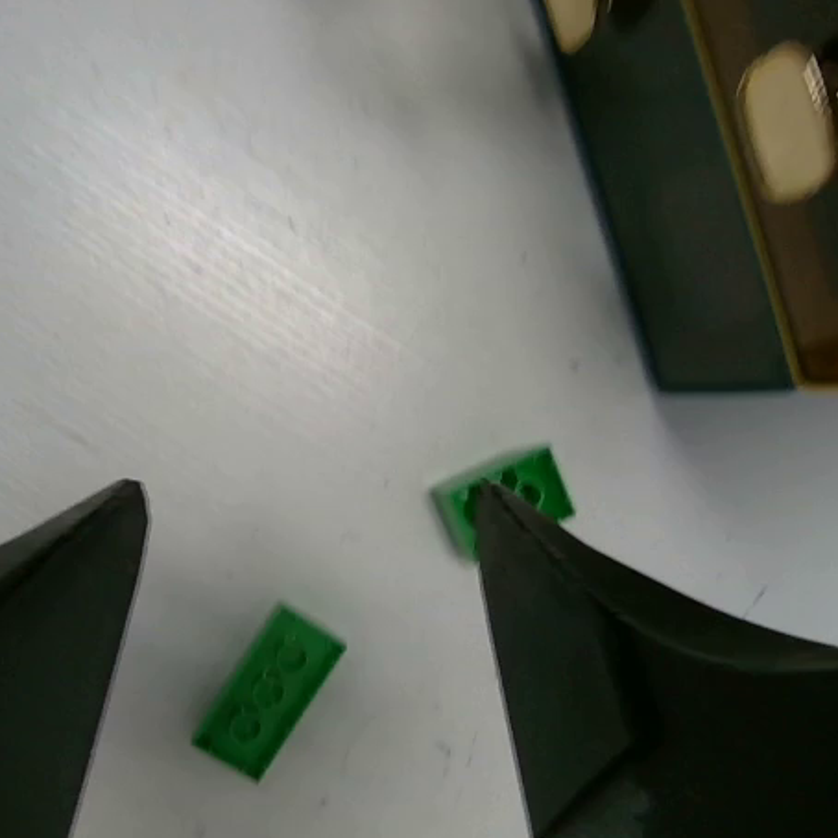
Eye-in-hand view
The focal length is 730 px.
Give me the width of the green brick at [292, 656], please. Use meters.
Close to 0.032 m.
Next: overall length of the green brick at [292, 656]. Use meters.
Estimated 0.063 m.
